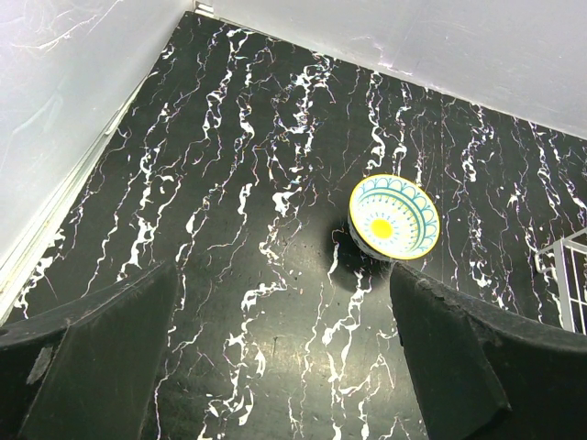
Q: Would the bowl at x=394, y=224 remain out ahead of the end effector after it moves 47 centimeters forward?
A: Nope
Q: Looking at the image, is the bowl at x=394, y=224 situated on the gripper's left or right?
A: Right
